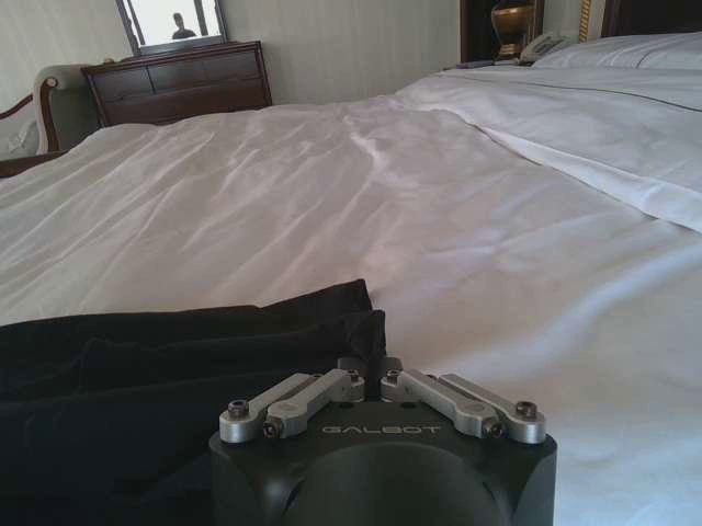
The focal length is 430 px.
Distance from pixel x=323, y=101 to pixel x=641, y=500, in centimetres? Answer: Approximately 359.8 cm.
Order pixel x=26, y=59 and pixel x=422, y=296 by distance to the camera: which is closest? Answer: Closer: pixel x=422, y=296
So how far away from us is pixel x=222, y=266 in this picture, in centimetres? Answer: Somewhere near 48.1 cm.
how far away is pixel x=323, y=101 from the camera in this shot
Give it in centimetres. Answer: Approximately 348.0 cm.
